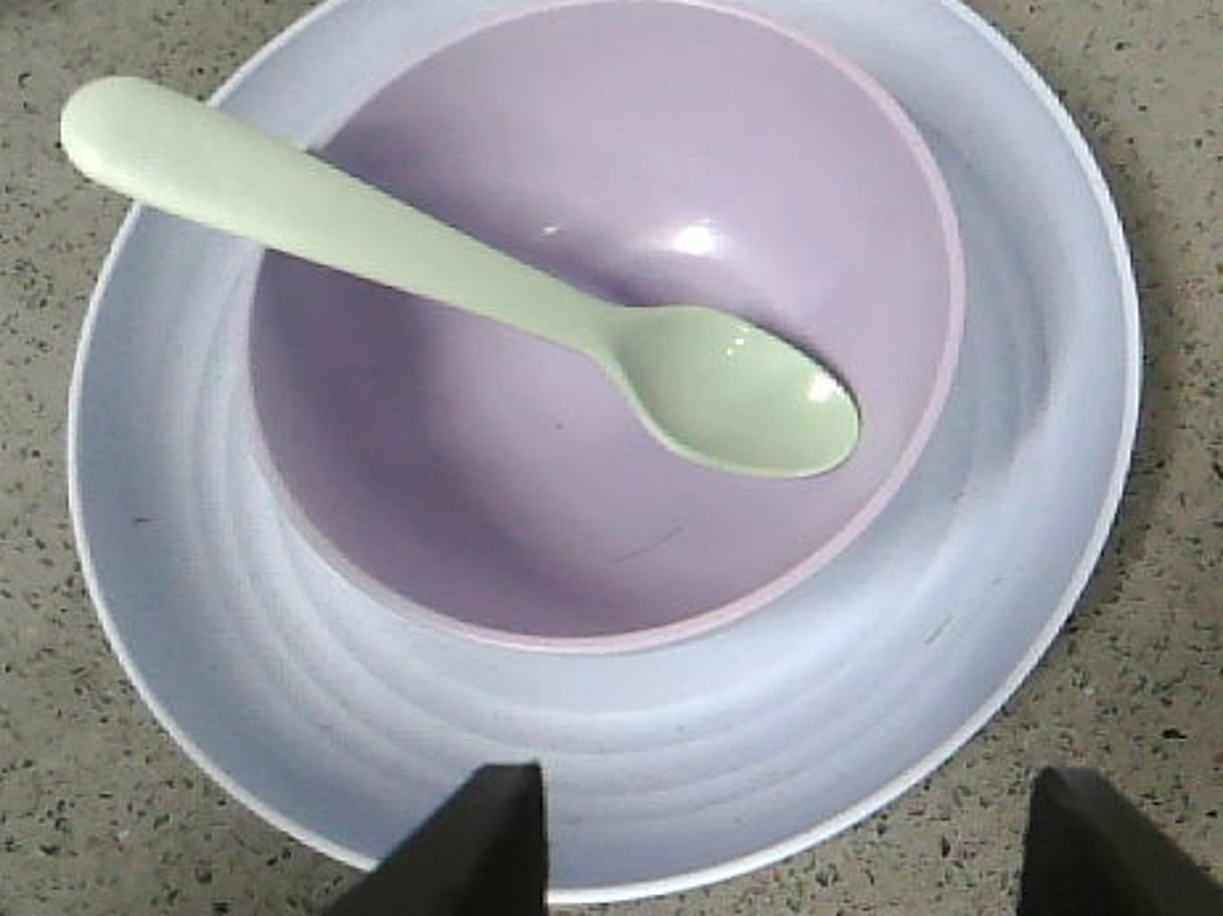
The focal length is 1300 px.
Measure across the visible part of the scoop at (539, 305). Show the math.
Real size ≈ 15.0 cm
Edges: (78, 90), (850, 451)
Apparent size = √((850 - 78)² + (451 - 90)²) = 852 px
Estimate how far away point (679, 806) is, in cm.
23.9
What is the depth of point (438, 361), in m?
0.277
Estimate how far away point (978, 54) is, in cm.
28.1
